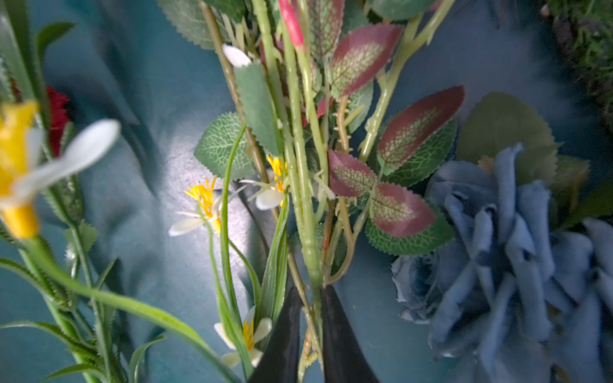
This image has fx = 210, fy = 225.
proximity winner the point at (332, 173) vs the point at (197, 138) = point at (332, 173)
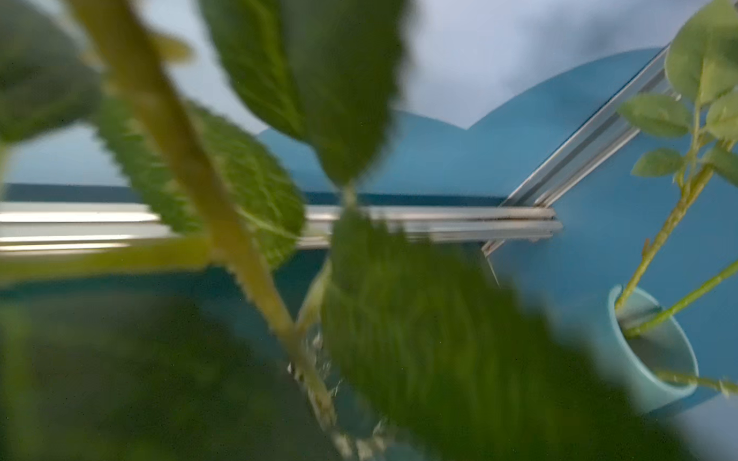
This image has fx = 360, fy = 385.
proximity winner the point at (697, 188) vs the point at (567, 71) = point at (697, 188)
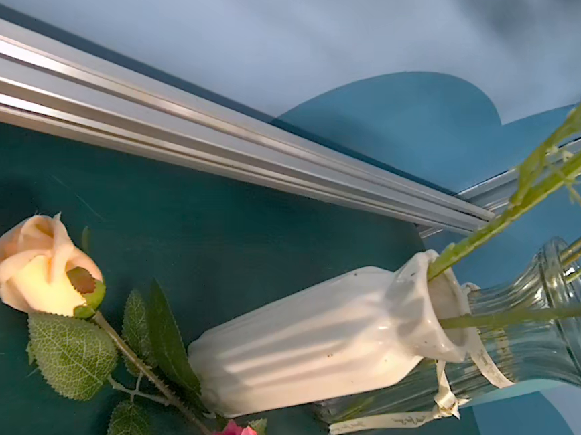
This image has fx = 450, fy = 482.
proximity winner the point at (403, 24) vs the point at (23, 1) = point at (23, 1)
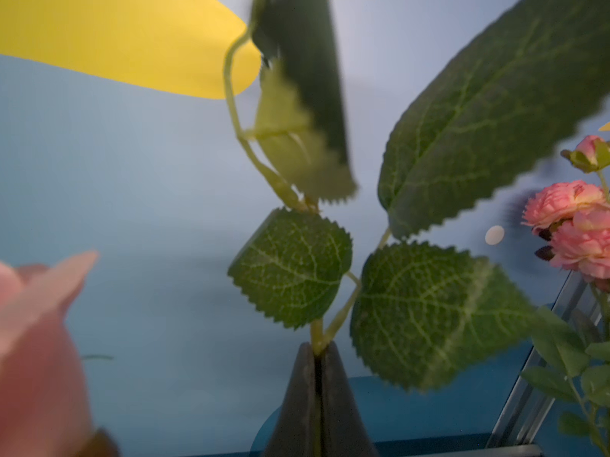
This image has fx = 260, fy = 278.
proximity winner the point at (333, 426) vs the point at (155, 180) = point at (333, 426)
